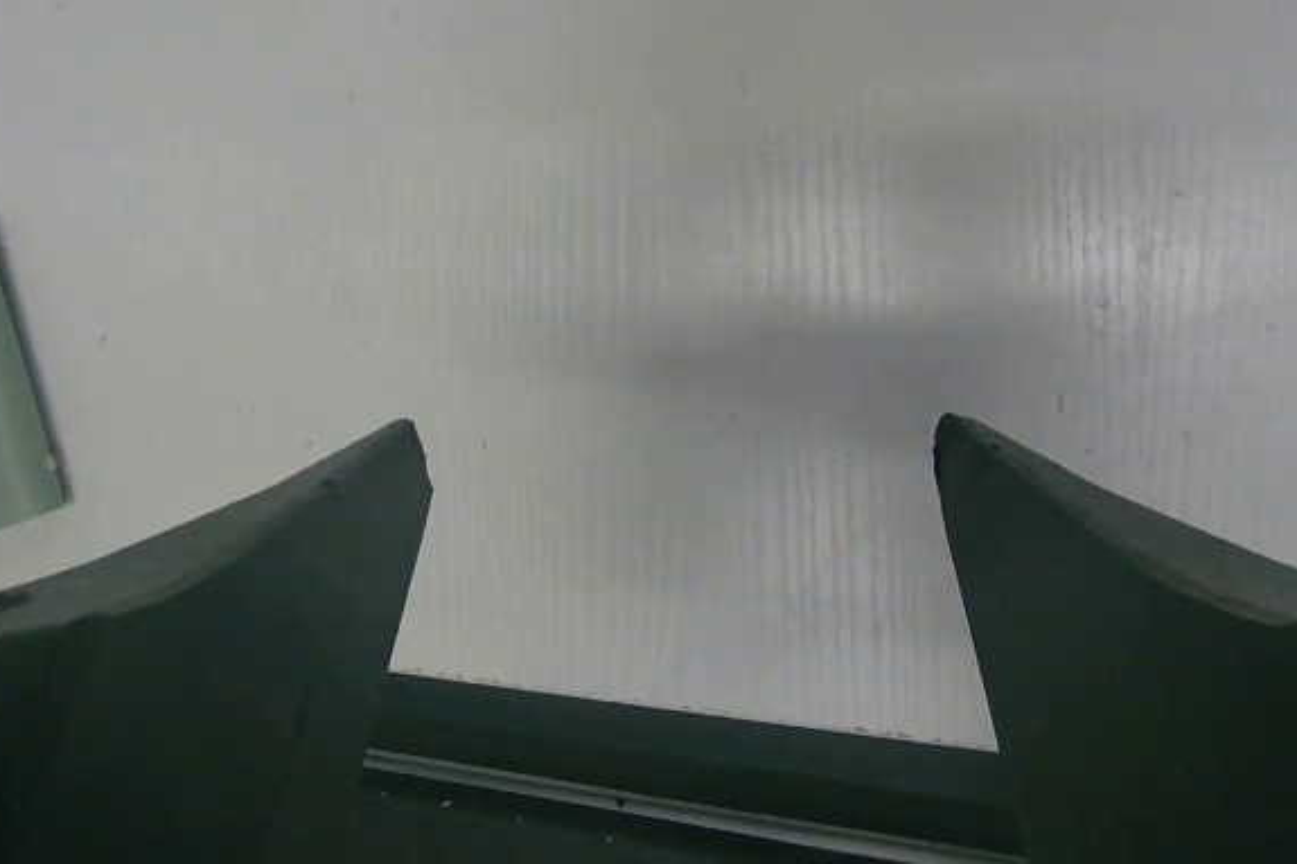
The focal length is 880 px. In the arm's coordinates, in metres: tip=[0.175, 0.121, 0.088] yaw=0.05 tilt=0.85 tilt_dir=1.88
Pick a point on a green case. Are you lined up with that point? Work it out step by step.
Green case: at (14, 481)
Where the gripper would land if lowered vertically: (774, 383)
Offset right in the picture: about -0.247 m
Offset up in the picture: about -0.038 m
Picture right, in the arm's axes = (cos(yaw), sin(yaw)) = (cos(0.05), sin(0.05)) = (0.999, 0.050)
Picture up, in the arm's axes = (-sin(yaw), cos(yaw)) = (-0.050, 0.999)
Move = offset right * picture right + offset up * picture up = -0.247 * (0.999, 0.050) + (-0.038) * (-0.050, 0.999) = (-0.245, -0.050) m
New position = tip + move = (0.175, 0.121) + (-0.245, -0.050) = (-0.070, 0.071) m
Length of the move = sqrt((-0.245)^2 + (-0.050)^2) = 0.250 m
Lined up (within 0.02 m)? 0.250 >= 0.02, so no
